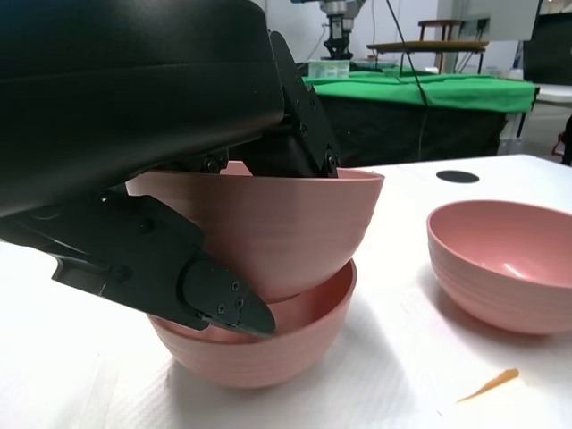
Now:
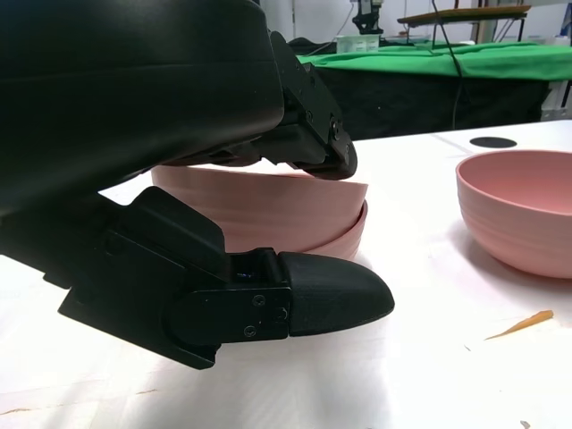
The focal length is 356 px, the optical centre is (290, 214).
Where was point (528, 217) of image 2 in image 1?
[496, 281]
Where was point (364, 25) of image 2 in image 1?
[334, 49]
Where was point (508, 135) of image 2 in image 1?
[470, 169]
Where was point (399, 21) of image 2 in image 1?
[368, 46]
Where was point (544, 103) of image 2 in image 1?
[502, 132]
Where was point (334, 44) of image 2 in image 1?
[307, 66]
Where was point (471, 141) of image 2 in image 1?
[437, 174]
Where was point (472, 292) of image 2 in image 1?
[443, 347]
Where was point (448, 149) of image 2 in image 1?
[416, 181]
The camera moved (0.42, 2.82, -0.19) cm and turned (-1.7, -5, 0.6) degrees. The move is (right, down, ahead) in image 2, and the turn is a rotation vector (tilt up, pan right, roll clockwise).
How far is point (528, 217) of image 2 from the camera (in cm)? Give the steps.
In image 1: (496, 281)
Lens distortion: small
Corrected for the turn = (496, 281) rotated by (1.7, 5, -0.6) degrees = (539, 271)
Disparity in y = 271 - 217 = 54 px
Pixels from centre = 271 - 214 = 57 px
Depth = (focal length * move down - pixels from centre * move ahead) / disparity = (356 * 2.82 - 57 * (-0.19)) / 54 = (1003.92 - (-10.83)) / 54 = 1014.75 / 54 = 18.8 cm
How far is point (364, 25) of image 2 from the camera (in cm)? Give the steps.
In image 1: (334, 49)
Lens distortion: small
Corrected for the turn = (334, 49) rotated by (1.7, 5, -0.6) degrees = (365, 33)
Disparity in y = 33 - 25 = 8 px, too small to triangulate
Depth: about 119.5 cm
